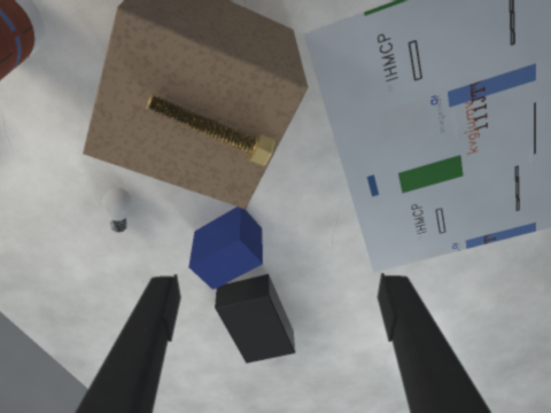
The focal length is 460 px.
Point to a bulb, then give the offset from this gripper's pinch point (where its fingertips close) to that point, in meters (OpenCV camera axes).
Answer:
(117, 208), offset (-0.112, -0.022, 0.185)

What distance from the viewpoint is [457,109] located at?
30.8 cm

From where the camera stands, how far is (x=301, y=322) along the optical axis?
0.430m

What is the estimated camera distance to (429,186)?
1.127 ft

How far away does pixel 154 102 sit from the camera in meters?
0.190

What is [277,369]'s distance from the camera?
47.2cm

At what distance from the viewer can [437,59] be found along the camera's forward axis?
0.943 ft

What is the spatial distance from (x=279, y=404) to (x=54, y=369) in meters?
0.448

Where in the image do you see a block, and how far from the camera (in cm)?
(226, 248), 31.8 cm

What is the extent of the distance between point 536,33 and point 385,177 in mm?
126

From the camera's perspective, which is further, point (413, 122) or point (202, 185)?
point (413, 122)

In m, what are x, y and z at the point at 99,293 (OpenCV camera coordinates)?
(-0.154, 0.076, 0.397)

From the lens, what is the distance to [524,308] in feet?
1.405

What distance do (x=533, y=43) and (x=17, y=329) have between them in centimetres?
76.1

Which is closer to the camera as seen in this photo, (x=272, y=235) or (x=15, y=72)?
(x=15, y=72)

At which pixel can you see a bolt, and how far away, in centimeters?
(223, 132), 20.0 centimeters

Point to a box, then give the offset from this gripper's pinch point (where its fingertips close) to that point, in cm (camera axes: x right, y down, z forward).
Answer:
(200, 76), offset (-3.3, -7.8, 5.8)

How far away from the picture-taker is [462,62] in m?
0.289

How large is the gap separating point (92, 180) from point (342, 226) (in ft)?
0.630

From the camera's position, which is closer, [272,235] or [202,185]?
[202,185]

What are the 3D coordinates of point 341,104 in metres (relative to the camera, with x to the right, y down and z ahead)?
(0.043, -0.067, 0.302)
